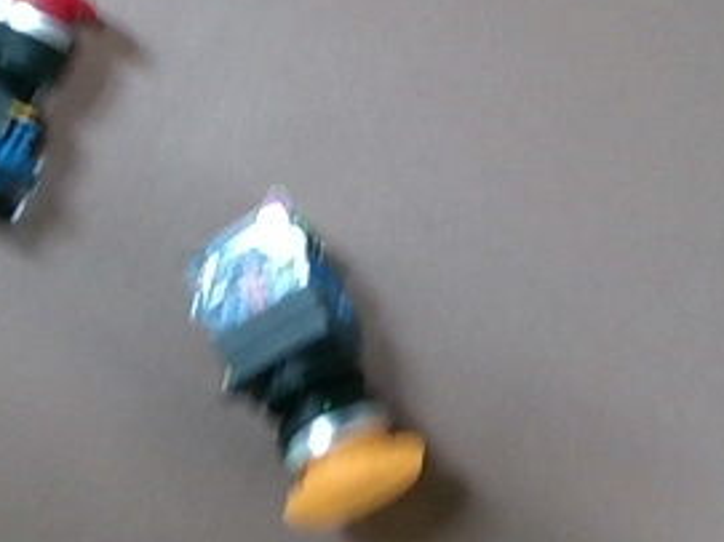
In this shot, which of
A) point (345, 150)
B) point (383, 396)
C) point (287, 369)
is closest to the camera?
point (287, 369)

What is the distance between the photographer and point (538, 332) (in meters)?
0.275

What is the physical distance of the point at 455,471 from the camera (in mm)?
273

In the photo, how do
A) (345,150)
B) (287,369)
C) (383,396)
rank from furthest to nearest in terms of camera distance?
1. (345,150)
2. (383,396)
3. (287,369)

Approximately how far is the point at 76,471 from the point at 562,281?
15.5 cm

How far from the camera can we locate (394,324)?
28.9 cm

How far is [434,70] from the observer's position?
0.303 meters

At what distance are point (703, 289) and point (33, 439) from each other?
7.96 inches

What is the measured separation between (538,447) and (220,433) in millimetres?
92

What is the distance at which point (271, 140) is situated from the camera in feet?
1.035

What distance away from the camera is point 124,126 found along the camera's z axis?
13.16 inches

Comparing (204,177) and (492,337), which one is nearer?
(492,337)

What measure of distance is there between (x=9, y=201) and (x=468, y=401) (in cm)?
16.2

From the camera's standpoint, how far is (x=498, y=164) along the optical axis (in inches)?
11.41

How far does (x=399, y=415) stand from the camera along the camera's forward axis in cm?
28.2

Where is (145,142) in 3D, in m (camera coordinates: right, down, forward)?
(-0.068, -0.040, 0.330)

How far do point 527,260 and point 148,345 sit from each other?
0.117 meters

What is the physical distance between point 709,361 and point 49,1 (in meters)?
0.222

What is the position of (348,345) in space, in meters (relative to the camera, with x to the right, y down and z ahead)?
(-0.003, 0.020, 0.268)

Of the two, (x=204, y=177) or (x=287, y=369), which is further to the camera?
(x=204, y=177)

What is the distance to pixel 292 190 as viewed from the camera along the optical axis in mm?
309

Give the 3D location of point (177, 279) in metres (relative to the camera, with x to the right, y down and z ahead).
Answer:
(-0.055, 0.003, 0.315)

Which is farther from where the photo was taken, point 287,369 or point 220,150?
point 220,150
